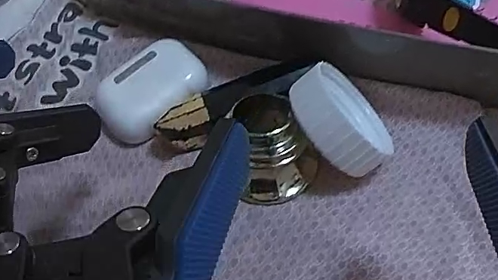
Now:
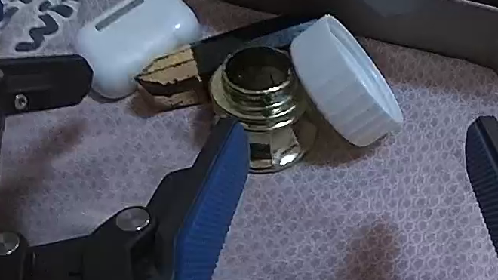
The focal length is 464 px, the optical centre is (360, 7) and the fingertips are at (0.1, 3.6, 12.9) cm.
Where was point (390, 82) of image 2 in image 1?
[382, 116]
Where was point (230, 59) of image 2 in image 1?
[237, 105]
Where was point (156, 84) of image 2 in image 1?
[173, 130]
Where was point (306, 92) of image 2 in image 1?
[305, 133]
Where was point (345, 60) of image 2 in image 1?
[336, 104]
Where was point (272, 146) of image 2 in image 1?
[277, 181]
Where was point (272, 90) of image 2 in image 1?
[274, 132]
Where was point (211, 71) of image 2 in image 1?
[221, 116]
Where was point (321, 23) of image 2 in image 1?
[316, 70]
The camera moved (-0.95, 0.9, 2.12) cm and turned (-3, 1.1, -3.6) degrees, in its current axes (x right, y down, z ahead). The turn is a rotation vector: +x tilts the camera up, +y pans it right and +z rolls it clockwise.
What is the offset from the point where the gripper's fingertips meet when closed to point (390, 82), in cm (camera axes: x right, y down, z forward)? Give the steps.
In image 1: (382, 116)
Lens distortion: small
With the camera's turn undone = (382, 116) rotated by (3, -1.1, 3.6) degrees = (367, 91)
Shift in x = 367 − 390 = -23 px
Pixels from centre = 367 − 360 = 7 px
Depth = (focal length × move right − pixels from centre × move ahead) / shift = (464 × (-0.95) − 7 × 2.12) / (-23) = (-440.8 − 14.84) / (-23) = -455.64 / (-23) = 19.8 cm
Right of the camera = (x − centre x) × depth / focal length = (390 − 360) × 19.8 / 464 = 1.3 cm
Down from the camera = (y − centre y) × depth / focal length = (82 − 7) × 19.8 / 464 = 3.2 cm
From the fingertips = (right, down, depth) − fingertips = (1.3, 3.2, 19.8) − (0.1, 3.6, 12.9) = (1.2, -0.4, 6.9) cm
Would closing now pinch that exact spot? no
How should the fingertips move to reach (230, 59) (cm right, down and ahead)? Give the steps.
In image 1: (237, 105)
Lens distortion: too large to triangulate
Depth ≈ 16.5 cm
Right of the camera ≈ -4.8 cm
Down from the camera ≈ 1.9 cm
From the fingertips = (right, down, depth) − fingertips = (-4.8, 1.9, 16.5) − (0.1, 3.6, 12.9) = (-4.9, -1.7, 3.6) cm
Would closing now pinch that exact spot? no
